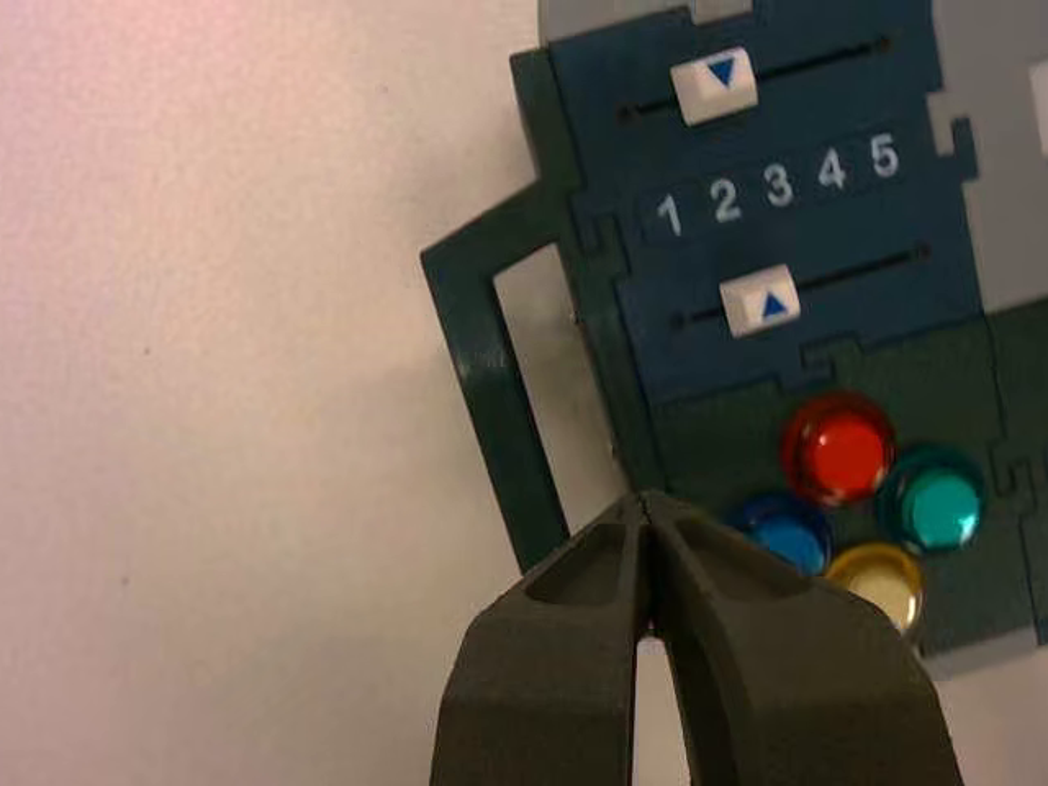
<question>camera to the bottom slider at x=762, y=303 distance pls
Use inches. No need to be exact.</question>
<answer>About 7 in</answer>
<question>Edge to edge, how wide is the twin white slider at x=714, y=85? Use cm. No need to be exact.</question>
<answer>About 2 cm</answer>
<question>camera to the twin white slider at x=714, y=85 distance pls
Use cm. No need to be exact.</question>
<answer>About 17 cm</answer>
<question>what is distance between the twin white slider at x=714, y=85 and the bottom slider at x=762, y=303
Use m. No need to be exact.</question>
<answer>About 0.05 m</answer>
